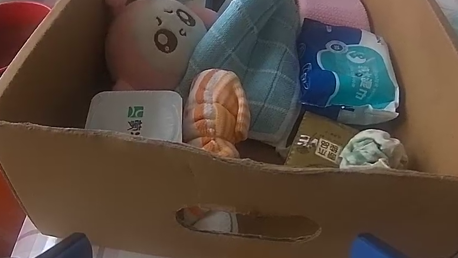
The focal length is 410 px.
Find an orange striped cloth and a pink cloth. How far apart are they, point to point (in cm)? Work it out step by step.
Orange striped cloth: at (218, 112), depth: about 26.9 cm
Pink cloth: at (332, 6), depth: about 43.8 cm
Difference across the image: about 18.7 cm
Depth difference = 43.8 - 26.9 = 16.9 cm
Straight-line distance = sqrt(difference across the image^2 + depth difference^2) = sqrt(18.7^2 + 16.9^2) = 25.2 cm
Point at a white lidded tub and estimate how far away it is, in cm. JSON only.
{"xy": [137, 112], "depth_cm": 26.0}
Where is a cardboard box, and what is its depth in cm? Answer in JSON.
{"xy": [407, 201], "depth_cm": 18.7}
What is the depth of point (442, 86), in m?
0.270
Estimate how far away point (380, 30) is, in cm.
41.0
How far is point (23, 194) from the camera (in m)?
0.217
